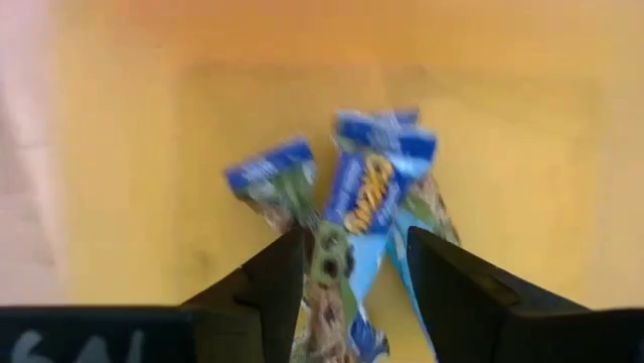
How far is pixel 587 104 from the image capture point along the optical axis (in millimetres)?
177

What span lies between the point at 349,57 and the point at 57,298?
0.194 m

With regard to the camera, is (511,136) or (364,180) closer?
(364,180)

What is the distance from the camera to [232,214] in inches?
6.59

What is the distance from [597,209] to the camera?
18.5 centimetres

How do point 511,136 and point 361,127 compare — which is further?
point 511,136

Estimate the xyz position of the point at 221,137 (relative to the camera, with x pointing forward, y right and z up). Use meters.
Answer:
(0.163, -0.051, 0.023)

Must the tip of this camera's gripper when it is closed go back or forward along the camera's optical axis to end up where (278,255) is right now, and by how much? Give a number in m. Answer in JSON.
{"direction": "back", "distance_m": 0.029}

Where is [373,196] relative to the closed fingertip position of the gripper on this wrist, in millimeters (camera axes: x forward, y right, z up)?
(19, 9, 13)

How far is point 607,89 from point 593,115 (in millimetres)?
16

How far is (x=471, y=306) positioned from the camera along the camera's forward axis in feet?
0.222

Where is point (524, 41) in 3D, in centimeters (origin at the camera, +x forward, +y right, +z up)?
(16.9, 10.6, 7.4)

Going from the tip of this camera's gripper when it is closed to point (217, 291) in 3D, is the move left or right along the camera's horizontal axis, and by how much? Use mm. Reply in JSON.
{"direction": "left", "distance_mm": 31}

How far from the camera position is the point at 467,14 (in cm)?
16.5

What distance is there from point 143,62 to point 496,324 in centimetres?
17.5

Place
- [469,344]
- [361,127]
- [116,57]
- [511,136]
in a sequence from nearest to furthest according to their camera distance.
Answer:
[469,344]
[361,127]
[116,57]
[511,136]

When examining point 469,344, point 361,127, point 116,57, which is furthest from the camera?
point 116,57

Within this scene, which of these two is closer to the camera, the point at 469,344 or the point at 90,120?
the point at 469,344

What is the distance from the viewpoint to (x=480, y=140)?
0.174 meters

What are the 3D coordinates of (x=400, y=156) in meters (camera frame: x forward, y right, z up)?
(0.127, 0.030, 0.010)

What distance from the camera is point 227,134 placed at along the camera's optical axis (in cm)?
16.3

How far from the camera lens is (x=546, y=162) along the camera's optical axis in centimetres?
17.9

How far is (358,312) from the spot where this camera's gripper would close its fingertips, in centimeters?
4.5

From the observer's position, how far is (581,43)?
0.568 feet

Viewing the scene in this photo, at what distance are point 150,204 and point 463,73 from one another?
0.575ft

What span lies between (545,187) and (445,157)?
6.2 cm

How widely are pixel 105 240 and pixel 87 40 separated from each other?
0.098 m
